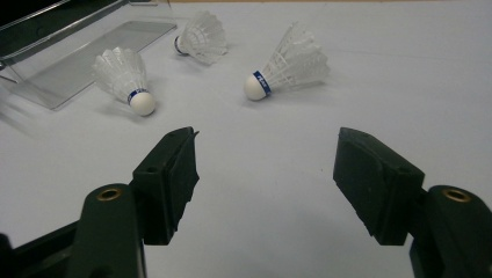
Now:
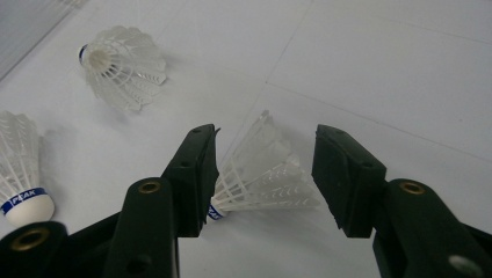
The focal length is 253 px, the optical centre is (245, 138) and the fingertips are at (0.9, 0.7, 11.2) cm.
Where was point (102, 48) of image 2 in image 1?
[189, 35]
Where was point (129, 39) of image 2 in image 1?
[207, 27]
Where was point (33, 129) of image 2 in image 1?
[142, 60]
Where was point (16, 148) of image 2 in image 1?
[134, 68]
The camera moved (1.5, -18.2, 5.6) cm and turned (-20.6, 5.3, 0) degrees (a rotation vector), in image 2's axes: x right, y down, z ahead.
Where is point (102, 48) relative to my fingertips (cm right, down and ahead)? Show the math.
Same point in image 1: (189, 35)
Lens distortion: small
Corrected for the turn = (189, 35) rotated by (20.6, -5.3, 0) degrees = (145, -102)
Disparity in y = -102 - 48 = -150 px
Pixels from centre = -102 - 138 = -240 px
Depth = (focal length * move down - pixels from centre * move ahead) / disparity = (253 * (-18.2) - (-240) * 5.6) / (-150) = (-4604.6 - (-1344)) / (-150) = -3260.6 / (-150) = 21.7 cm
Right of the camera: about -12.4 cm
Down from the camera: about -7.9 cm
From the fingertips = (right, down, depth) - fingertips = (-12.4, -7.9, 21.7) - (0.9, 0.7, 11.2) = (-13.3, -8.6, 10.5) cm
Between the fingers? no
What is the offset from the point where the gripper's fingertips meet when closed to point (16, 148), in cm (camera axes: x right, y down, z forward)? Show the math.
Same point in image 1: (134, 68)
Lens distortion: small
Corrected for the turn = (134, 68) rotated by (20.6, -5.3, 0) degrees = (79, -54)
Disparity in y = -54 - 148 = -202 px
Pixels from centre = -54 - 138 = -192 px
Depth = (focal length * move down - pixels from centre * move ahead) / disparity = (253 * (-18.2) - (-192) * 5.6) / (-202) = (-4604.6 - (-1075.2)) / (-202) = -3529.4 / (-202) = 17.5 cm
Right of the camera: about -16.0 cm
Down from the camera: about 0.7 cm
From the fingertips = (right, down, depth) - fingertips = (-16.0, 0.7, 17.5) - (0.9, 0.7, 11.2) = (-16.9, 0.0, 6.3) cm
Between the fingers? no
